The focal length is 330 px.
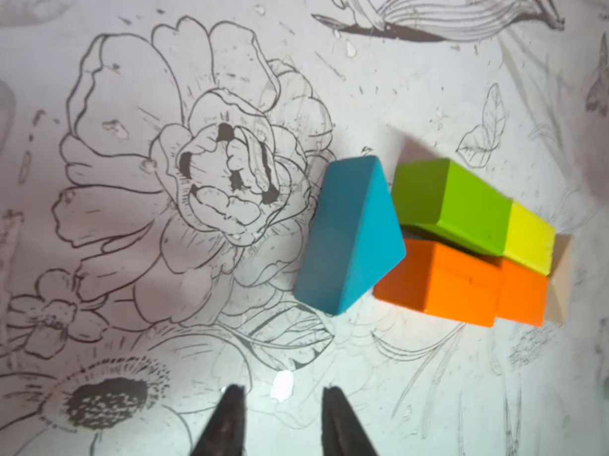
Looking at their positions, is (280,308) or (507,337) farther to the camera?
(507,337)

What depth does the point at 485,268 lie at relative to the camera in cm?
17.3

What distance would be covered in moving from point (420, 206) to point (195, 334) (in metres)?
0.112

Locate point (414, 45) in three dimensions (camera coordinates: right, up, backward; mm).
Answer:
(59, 93, -181)

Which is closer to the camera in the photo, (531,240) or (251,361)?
(251,361)

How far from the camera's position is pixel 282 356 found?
5.58 inches

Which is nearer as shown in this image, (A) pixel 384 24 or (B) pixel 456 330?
(A) pixel 384 24

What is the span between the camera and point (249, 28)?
0.125m

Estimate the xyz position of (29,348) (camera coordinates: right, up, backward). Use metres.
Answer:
(-0.078, -0.032, -0.091)

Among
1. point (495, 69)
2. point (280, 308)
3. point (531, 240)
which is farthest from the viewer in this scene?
point (495, 69)

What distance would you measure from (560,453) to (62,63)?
1.487 feet

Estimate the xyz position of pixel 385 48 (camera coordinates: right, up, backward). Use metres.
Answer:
(0.041, 0.085, -0.169)

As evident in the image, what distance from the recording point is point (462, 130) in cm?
21.1

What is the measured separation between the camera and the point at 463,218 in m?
0.161

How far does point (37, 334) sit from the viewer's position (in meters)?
0.092

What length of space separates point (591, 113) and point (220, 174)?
0.390 meters

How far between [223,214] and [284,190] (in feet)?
0.093

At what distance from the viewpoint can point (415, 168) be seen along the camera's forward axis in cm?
16.9

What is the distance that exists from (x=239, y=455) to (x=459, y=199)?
5.22 inches

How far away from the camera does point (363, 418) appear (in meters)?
0.172

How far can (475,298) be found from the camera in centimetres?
17.0

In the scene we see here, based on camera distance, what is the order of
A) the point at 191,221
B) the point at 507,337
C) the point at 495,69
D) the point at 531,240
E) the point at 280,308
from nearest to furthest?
the point at 191,221 → the point at 280,308 → the point at 531,240 → the point at 495,69 → the point at 507,337

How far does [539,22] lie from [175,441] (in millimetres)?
352
